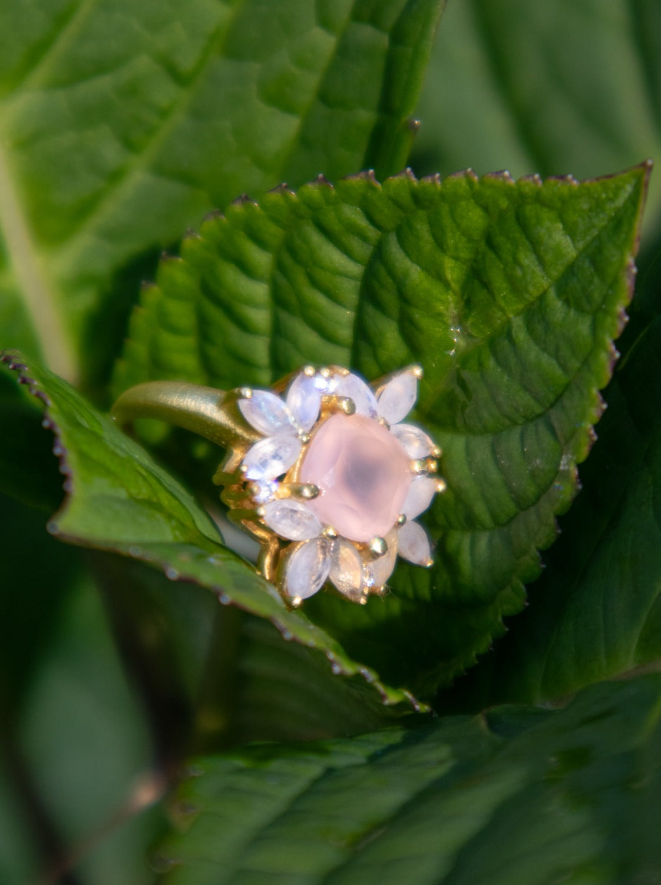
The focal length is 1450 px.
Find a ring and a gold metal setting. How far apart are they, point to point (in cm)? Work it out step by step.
Ring: pixel (315, 471), depth ≈ 10.9 cm
Gold metal setting: pixel (287, 482), depth ≈ 10.9 cm
Gap across the image ≈ 0.2 cm
Depth gap = 10.9 - 10.9 = 0.0 cm
Total distance = √(gap across the image² + depth gap²) = √(0.2² + 0.0²) = 0.2 cm
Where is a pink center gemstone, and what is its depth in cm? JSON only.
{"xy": [357, 476], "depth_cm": 10.8}
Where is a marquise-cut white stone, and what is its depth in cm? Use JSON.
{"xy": [308, 568], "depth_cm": 10.6}
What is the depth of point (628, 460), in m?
0.110
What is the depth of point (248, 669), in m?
0.123
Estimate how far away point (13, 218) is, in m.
0.119
